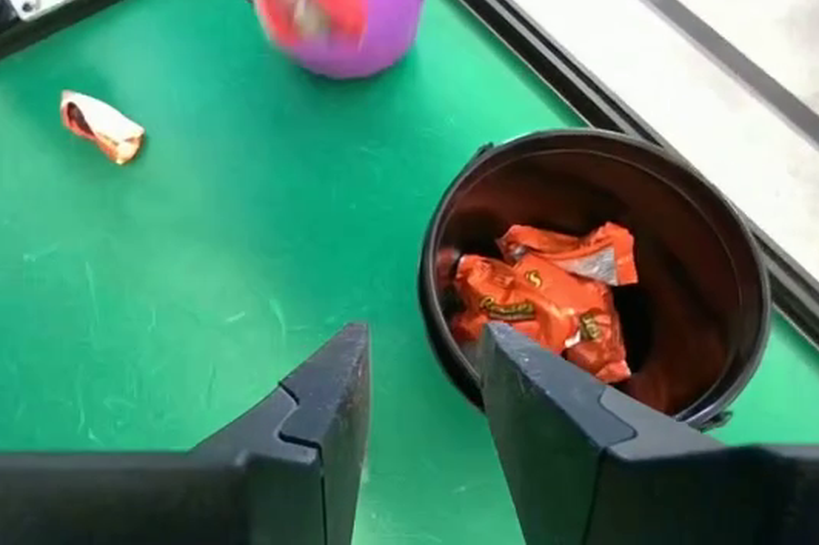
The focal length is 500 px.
fingertip-to-purple cup lateral offset - 4.7 cm to the left
up/down move to align with the purple cup (tool frame) - 6.6 cm up
the purple cup approach-axis distance ahead of gripper - 30.5 cm
